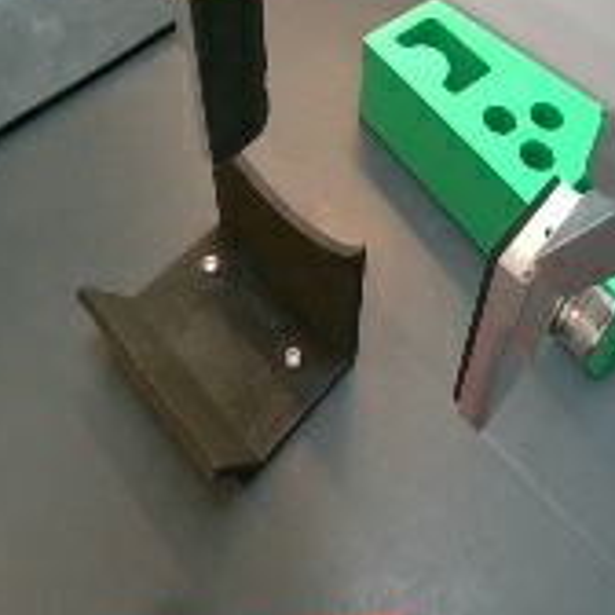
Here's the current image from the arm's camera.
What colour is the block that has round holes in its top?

The block with round holes is green.

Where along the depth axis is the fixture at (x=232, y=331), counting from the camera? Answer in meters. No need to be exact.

approximately 0.35 metres

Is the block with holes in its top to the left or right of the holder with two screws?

Right

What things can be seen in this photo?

A dark bracket-like holder with two screws, a block with holes cut in its top, and gripper fingers are in view above a grey surface.

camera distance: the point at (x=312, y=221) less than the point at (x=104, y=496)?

no

